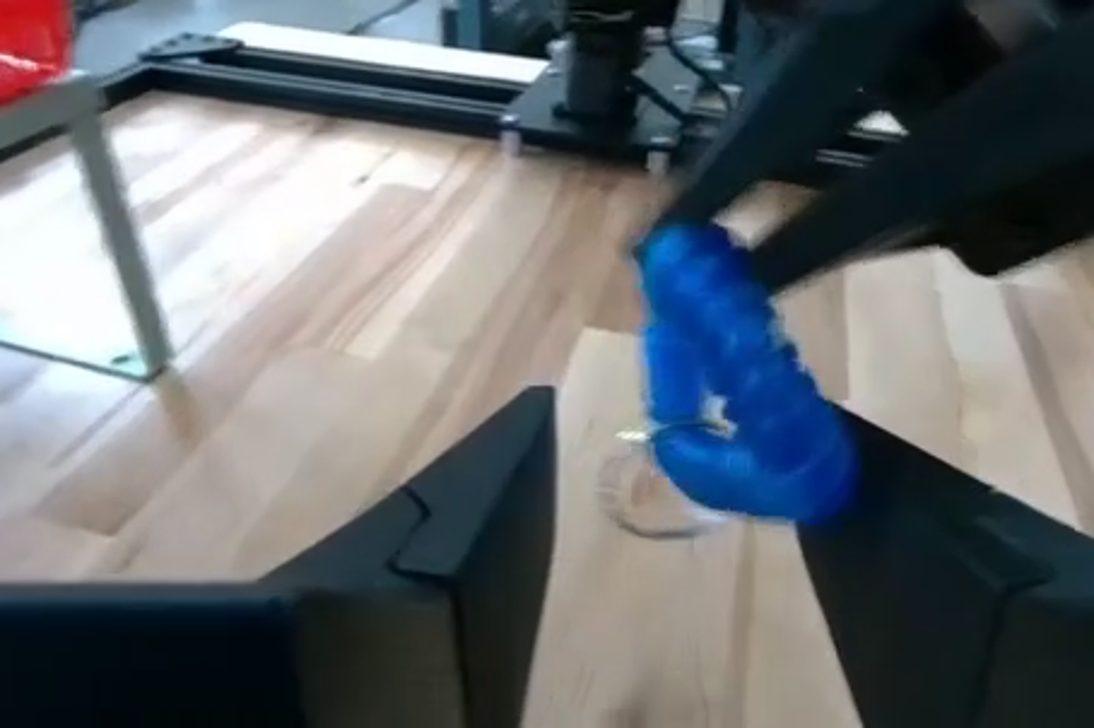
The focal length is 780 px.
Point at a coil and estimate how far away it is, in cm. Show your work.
Position in the image: (738, 377)
Endpoints: (639, 251), (796, 522)
Apparent size = sqrt((796 - 639)**2 + (522 - 251)**2) = 313 px
Real size ~ 3.4 cm
Distance from the camera = focal length * real size / apparent size = 780 * 3.4 / 313 = 8.5 cm
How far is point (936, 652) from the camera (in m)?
0.07
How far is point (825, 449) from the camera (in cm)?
8.2
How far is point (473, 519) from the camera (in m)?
0.07
